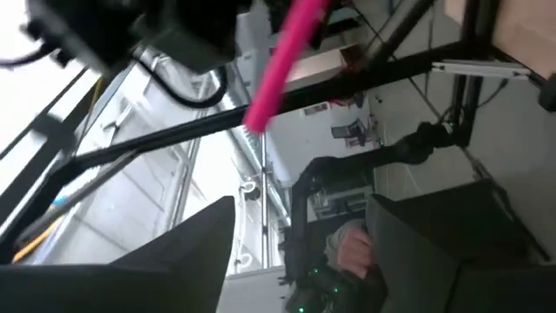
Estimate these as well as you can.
offset from gripper axis to the held pink marker near (280, 60) (inches): left by 0.3 / up by 2.1
